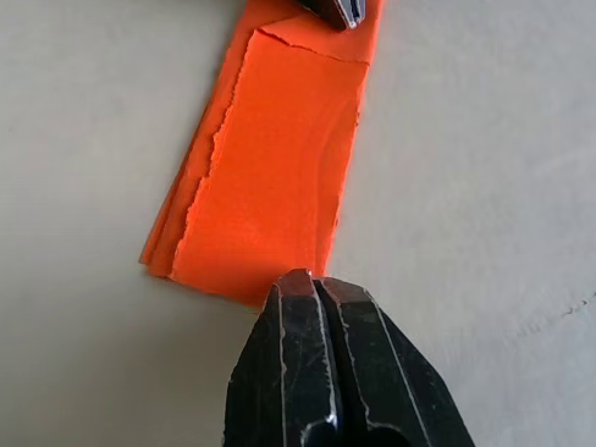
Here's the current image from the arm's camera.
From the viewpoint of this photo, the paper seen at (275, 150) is 0.122 meters away.
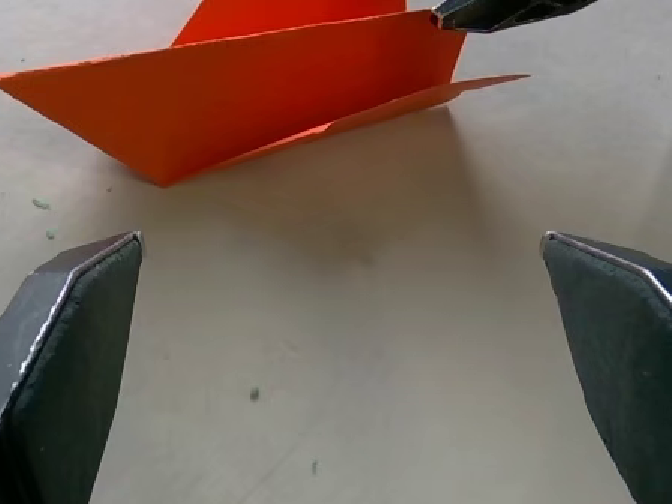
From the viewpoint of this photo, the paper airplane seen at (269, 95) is 0.159 meters away.
